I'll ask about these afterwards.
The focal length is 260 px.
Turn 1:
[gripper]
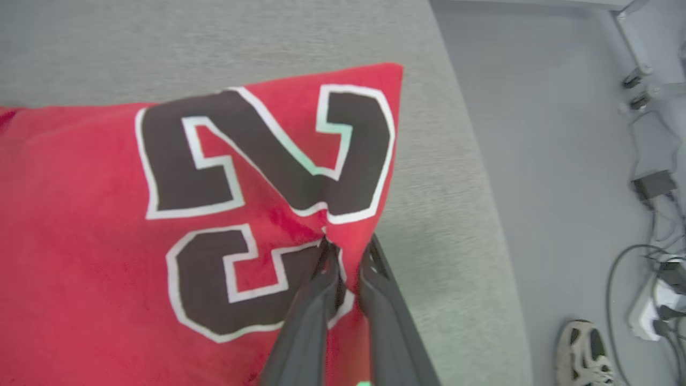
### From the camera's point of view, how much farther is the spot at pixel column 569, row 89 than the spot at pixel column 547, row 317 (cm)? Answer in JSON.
{"answer_cm": 13.5}

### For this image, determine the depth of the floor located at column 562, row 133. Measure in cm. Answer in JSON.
{"answer_cm": 64.5}

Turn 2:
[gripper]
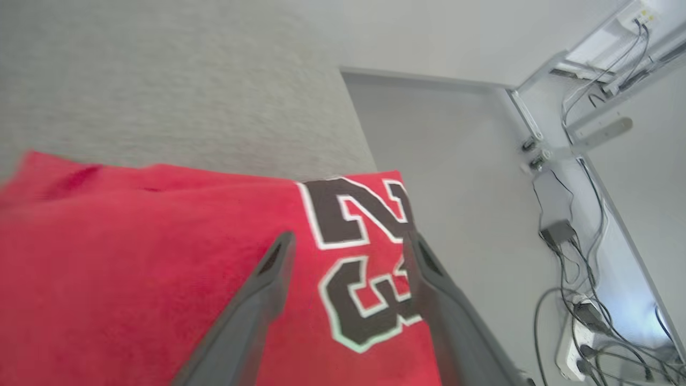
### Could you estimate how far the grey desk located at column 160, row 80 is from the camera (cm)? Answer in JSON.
{"answer_cm": 20.1}

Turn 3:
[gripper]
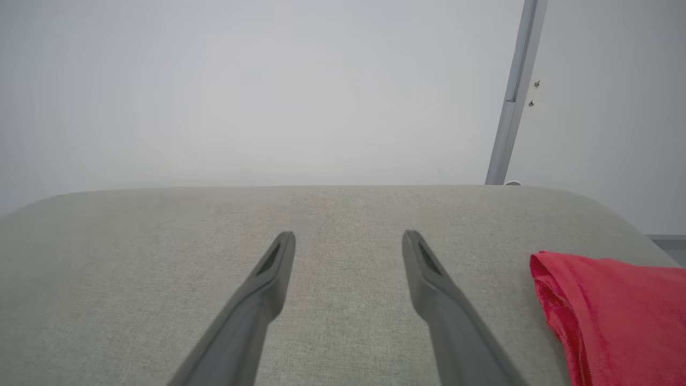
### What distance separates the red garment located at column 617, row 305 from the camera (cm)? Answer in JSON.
{"answer_cm": 17.8}

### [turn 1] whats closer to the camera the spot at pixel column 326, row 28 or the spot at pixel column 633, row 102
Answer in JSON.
{"answer": "spot at pixel column 326, row 28"}

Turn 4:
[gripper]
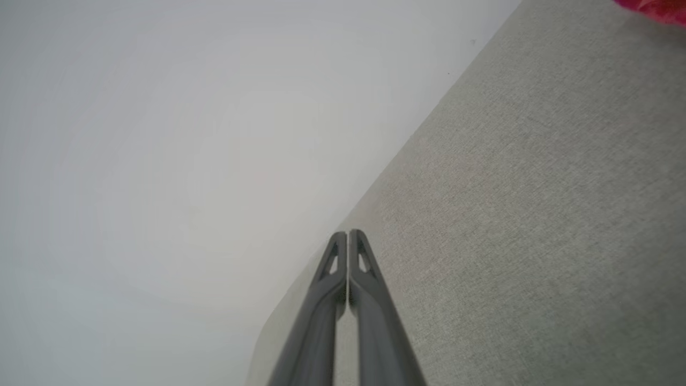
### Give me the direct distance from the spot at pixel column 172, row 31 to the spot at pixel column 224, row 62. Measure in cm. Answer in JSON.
{"answer_cm": 9.7}

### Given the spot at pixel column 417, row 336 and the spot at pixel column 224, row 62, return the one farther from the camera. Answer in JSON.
{"answer": "spot at pixel column 224, row 62"}

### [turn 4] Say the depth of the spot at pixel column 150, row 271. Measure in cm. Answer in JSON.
{"answer_cm": 70.6}

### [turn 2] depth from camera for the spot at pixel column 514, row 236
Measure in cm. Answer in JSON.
{"answer_cm": 73.2}

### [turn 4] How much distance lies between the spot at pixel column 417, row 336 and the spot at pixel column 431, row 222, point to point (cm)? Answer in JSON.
{"answer_cm": 10.0}

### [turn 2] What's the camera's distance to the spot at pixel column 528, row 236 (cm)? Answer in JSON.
{"answer_cm": 75.2}

